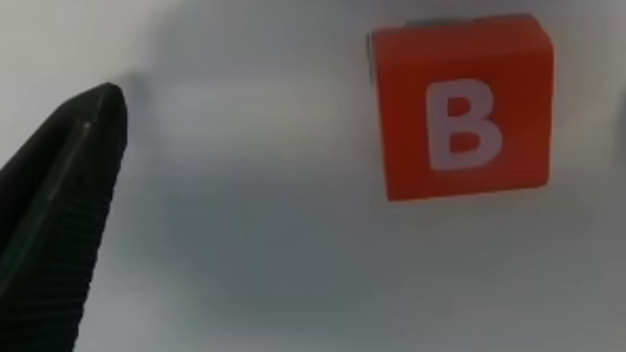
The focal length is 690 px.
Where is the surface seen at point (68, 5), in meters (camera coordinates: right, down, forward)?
(-0.045, -0.031, 0.124)

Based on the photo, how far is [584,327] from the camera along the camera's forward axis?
0.545ft

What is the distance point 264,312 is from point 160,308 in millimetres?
24

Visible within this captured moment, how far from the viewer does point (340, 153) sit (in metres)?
0.141

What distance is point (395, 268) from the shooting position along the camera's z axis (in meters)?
0.157

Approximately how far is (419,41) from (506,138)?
2.3 cm

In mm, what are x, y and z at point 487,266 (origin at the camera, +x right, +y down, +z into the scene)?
(39, 20, 156)

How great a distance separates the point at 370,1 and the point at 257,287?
0.234 ft

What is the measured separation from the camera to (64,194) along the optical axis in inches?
3.83

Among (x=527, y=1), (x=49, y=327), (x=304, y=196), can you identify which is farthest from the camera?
(x=304, y=196)

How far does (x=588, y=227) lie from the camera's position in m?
0.150

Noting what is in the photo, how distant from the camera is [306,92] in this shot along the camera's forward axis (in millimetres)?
133

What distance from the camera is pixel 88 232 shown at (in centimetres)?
10.6

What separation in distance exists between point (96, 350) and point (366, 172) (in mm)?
82

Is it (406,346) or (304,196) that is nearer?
(304,196)

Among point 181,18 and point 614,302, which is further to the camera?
point 614,302

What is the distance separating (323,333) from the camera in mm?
167

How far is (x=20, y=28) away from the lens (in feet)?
0.415

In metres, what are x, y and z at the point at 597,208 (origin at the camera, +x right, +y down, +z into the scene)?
(0.062, 0.007, 0.148)

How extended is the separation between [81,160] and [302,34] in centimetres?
4.7

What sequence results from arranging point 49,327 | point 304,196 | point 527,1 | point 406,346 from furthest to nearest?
point 406,346
point 304,196
point 527,1
point 49,327

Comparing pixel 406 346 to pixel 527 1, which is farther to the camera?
pixel 406 346
